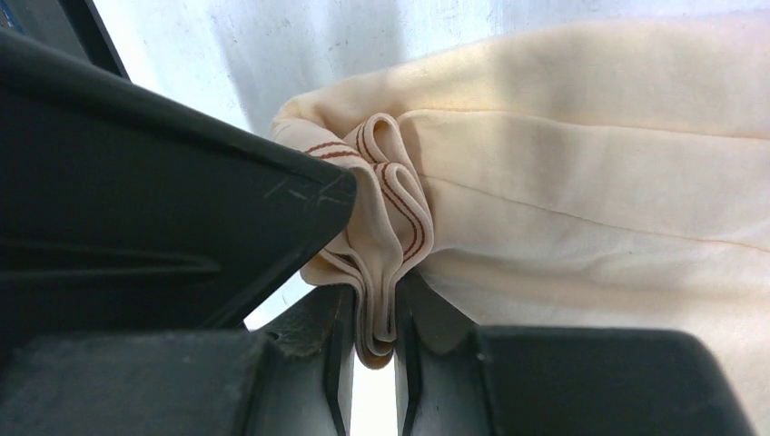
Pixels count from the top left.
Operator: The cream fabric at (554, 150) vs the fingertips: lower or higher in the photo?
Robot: higher
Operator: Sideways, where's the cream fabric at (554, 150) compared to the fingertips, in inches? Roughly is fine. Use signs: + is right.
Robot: 2
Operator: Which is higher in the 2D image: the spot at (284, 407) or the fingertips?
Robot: the fingertips
